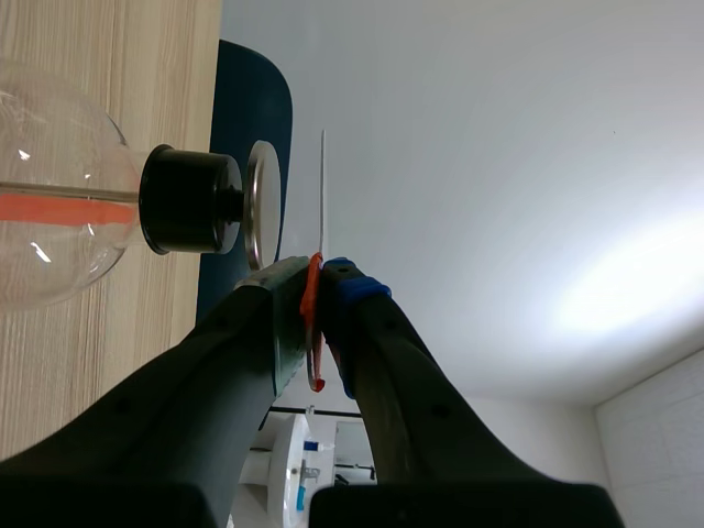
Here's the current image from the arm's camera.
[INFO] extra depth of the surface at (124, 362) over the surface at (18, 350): 4.7 in
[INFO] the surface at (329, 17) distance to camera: 34.5 in
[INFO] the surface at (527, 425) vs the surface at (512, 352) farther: the surface at (527, 425)
